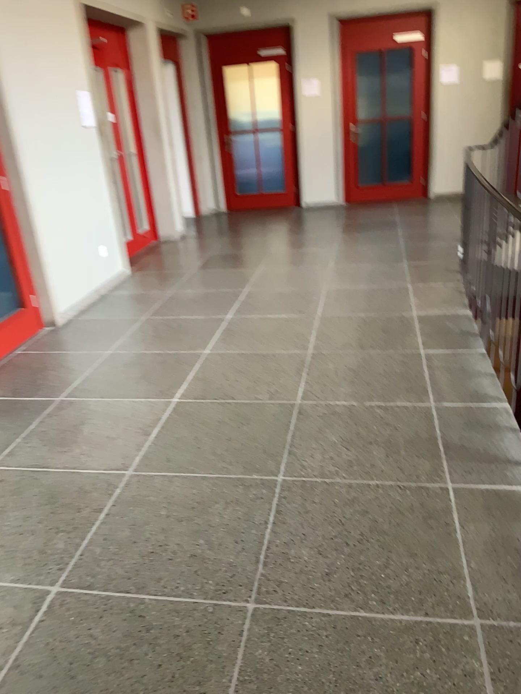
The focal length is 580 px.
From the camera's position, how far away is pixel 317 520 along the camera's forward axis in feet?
7.25

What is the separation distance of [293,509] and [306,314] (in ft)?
7.31

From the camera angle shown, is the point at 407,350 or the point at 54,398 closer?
the point at 54,398

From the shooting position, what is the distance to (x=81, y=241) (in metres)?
4.98

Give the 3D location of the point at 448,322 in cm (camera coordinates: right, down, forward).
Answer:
(127, -15, 395)

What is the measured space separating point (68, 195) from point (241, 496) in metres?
3.39

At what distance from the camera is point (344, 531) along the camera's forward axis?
2141 millimetres

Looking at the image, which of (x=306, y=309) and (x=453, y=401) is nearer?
(x=453, y=401)

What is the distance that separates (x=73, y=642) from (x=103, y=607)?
14 cm

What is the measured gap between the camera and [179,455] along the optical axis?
2.70 meters

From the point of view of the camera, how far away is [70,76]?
189 inches

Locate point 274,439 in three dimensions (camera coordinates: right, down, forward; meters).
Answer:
(0.06, 0.45, 2.77)

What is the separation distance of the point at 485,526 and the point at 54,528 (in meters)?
1.64

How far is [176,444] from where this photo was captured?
2.79 meters

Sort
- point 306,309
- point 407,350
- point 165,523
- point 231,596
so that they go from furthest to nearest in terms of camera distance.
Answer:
point 306,309, point 407,350, point 165,523, point 231,596

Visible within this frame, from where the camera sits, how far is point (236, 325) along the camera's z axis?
4219 millimetres

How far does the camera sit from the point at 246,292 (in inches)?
193

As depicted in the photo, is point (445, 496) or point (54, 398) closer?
point (445, 496)

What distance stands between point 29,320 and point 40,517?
2369 mm

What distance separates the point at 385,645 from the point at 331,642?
6.2 inches

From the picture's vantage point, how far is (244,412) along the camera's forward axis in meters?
3.03

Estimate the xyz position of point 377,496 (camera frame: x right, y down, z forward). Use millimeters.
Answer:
(461, 603, 2311)

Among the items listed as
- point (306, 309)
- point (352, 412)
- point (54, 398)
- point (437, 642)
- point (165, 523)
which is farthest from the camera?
point (306, 309)
